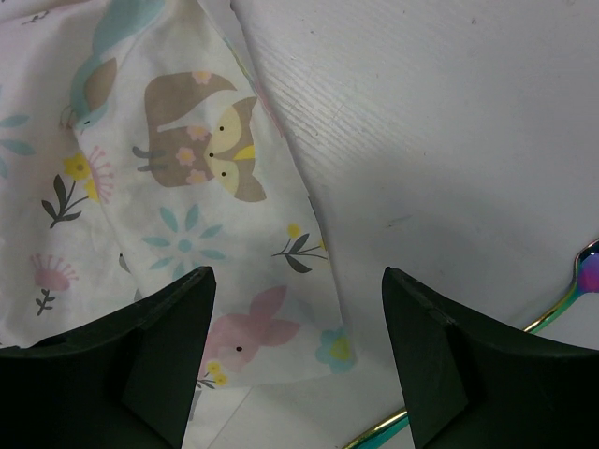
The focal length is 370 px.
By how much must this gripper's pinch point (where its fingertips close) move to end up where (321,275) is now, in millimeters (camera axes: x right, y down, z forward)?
(12, 5, 34)

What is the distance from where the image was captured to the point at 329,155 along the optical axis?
176 millimetres

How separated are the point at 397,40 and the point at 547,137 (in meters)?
0.081

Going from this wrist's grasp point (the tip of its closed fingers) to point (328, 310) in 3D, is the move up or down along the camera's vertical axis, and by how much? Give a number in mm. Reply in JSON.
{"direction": "down", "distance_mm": 23}

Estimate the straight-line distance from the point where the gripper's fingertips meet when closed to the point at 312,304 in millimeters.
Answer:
43

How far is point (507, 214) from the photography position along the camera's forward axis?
0.170 m

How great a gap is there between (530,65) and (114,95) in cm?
19.5

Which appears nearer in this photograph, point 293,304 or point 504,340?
point 504,340

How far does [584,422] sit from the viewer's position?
4.7 cm

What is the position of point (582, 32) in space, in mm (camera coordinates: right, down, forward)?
(123, -82, 157)

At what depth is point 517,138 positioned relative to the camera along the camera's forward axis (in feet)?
0.543

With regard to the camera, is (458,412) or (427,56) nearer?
(458,412)

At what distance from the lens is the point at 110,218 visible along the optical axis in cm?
18.1

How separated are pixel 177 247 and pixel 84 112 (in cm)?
8.1

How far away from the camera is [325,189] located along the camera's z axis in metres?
0.179

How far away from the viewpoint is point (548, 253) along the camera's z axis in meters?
0.169

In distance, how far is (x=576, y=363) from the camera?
4.3 cm

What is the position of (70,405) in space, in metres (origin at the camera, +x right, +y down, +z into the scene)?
(-0.037, 0.030, 0.059)

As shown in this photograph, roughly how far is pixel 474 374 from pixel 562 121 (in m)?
0.146

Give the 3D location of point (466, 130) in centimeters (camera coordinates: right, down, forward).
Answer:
(7.8, -4.2, 16.8)

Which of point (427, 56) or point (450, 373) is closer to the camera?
point (450, 373)

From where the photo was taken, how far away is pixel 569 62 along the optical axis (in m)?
0.159

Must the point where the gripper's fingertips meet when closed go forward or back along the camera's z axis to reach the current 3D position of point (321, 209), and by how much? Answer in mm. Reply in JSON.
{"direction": "forward", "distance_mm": 32}

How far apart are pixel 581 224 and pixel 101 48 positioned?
24.0 centimetres

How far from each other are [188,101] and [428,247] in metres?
0.136
